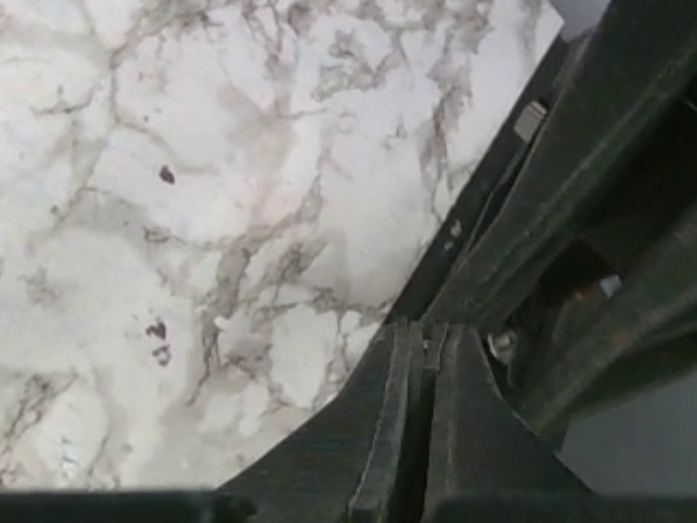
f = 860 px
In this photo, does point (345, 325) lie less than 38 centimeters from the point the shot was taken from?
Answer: no
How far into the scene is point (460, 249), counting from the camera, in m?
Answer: ~0.56 meters
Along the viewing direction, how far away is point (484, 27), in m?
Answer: ~0.67 meters
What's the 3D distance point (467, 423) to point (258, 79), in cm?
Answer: ~42 centimeters
